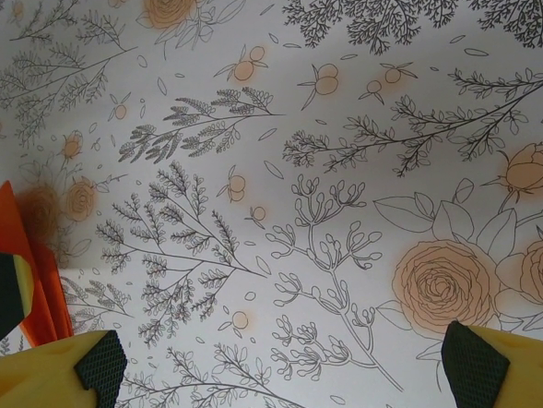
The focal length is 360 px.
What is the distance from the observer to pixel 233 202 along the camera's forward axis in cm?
18.9

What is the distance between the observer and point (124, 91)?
22.9cm

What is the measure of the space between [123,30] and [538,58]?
0.746 feet

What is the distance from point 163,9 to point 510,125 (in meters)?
0.199

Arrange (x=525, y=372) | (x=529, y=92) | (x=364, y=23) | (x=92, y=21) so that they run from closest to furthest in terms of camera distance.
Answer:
(x=525, y=372)
(x=529, y=92)
(x=364, y=23)
(x=92, y=21)

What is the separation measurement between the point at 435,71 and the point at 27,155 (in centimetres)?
27.7

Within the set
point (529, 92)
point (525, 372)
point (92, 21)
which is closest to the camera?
point (525, 372)

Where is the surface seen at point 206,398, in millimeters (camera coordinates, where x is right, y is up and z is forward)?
(-34, -102, 188)

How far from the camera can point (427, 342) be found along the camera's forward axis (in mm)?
145

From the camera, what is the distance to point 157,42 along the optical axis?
220 mm

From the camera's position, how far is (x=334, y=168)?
0.167m

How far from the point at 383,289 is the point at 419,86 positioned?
3.50 inches

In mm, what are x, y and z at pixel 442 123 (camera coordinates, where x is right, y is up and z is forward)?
(72, 34, 148)

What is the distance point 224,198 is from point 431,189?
0.333 ft

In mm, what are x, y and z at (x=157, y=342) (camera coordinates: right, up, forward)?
(-65, -79, 204)

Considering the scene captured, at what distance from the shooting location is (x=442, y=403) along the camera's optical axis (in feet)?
0.461

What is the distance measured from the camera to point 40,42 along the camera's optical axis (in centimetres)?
27.0

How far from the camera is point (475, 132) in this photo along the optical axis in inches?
5.61

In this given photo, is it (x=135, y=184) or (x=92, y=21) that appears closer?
(x=135, y=184)

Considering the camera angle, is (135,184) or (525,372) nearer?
(525,372)

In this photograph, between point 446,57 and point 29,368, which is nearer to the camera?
point 29,368

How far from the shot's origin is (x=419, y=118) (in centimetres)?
15.2

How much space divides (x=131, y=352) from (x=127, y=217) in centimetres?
8.0
